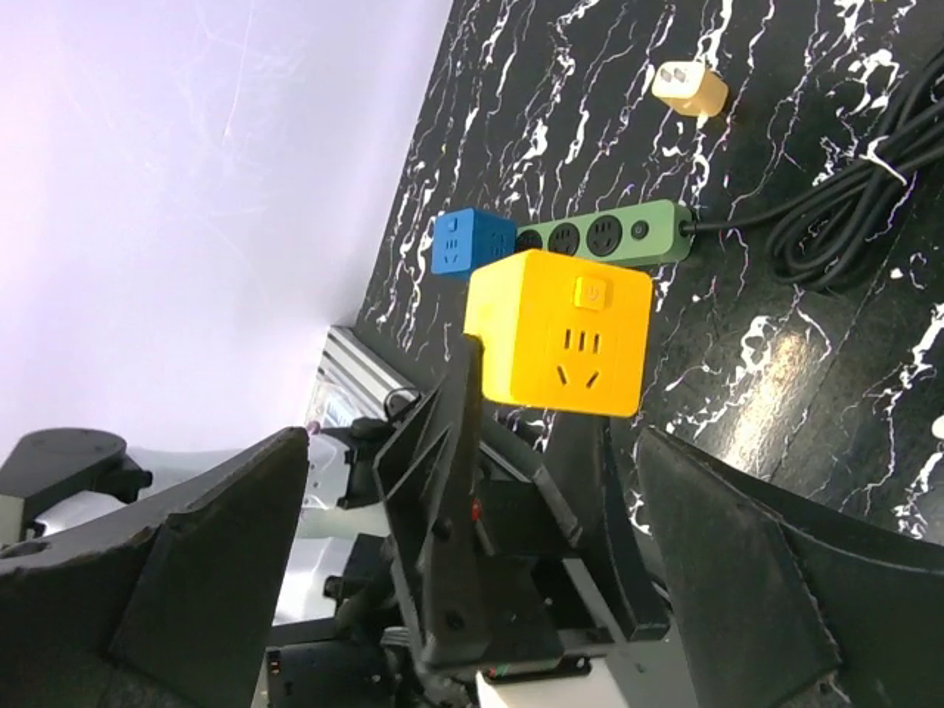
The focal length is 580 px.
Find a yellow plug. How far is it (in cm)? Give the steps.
Location: (693, 92)
Endpoints: (652, 89), (727, 89)
Size in pixels = 727 − 652 = 75 px
Real size ≈ 5.9 cm
Depth = focal length × real size / size in pixels = 580 × 5.9 / 75 = 45.6 cm
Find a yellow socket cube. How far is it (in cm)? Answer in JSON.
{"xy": [558, 320], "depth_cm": 21.9}
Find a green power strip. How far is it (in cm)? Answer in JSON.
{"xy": [640, 235], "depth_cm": 47.7}
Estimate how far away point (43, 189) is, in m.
0.61
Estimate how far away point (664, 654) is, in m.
0.47
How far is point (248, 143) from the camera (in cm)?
72.0
